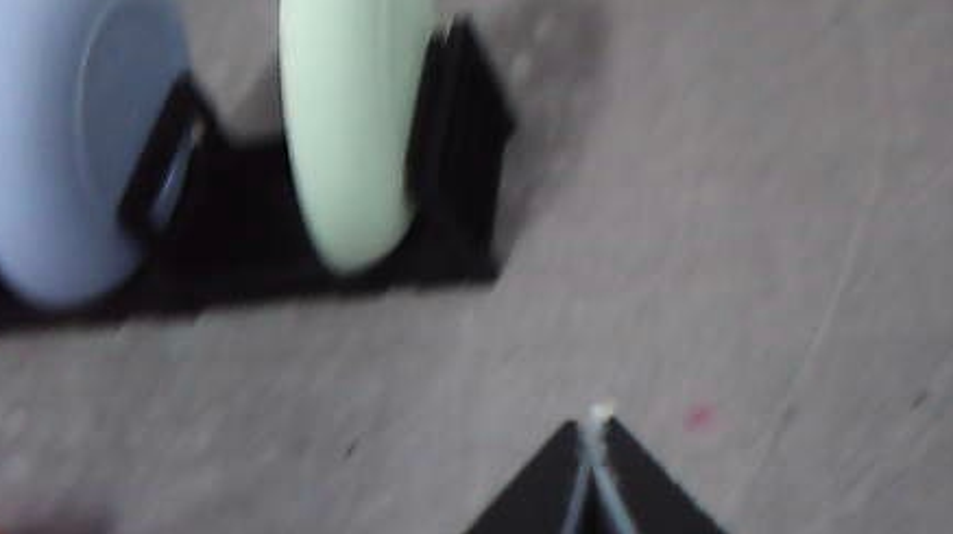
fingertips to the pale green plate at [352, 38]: 270 millimetres
